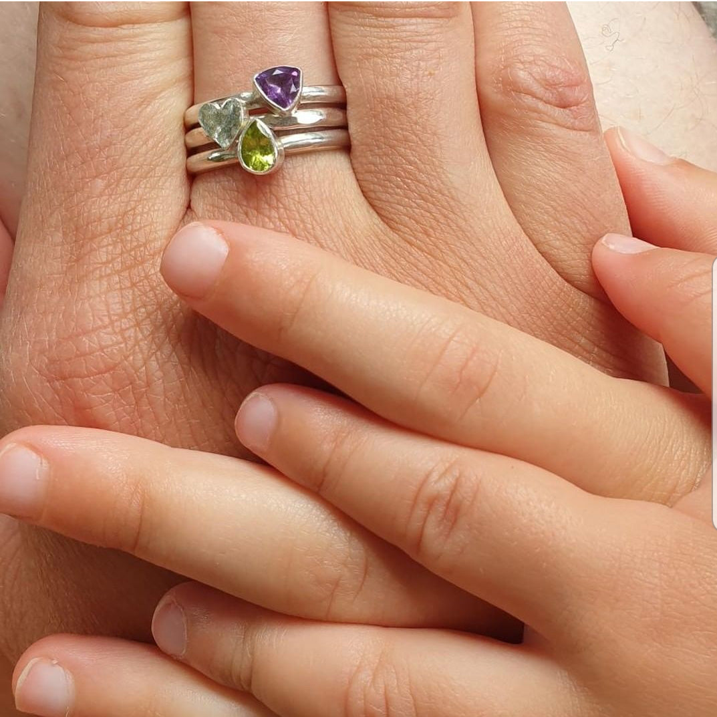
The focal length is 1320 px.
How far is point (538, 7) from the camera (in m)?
0.171
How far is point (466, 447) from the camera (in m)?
0.159
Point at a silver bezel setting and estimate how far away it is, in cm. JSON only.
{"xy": [274, 146], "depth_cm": 16.2}
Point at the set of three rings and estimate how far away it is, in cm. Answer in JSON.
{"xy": [266, 123], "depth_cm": 16.2}
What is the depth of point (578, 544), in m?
0.153
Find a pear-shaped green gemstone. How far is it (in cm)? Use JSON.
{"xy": [257, 148], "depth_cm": 16.2}
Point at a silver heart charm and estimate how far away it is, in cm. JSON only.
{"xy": [223, 119], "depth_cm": 16.3}
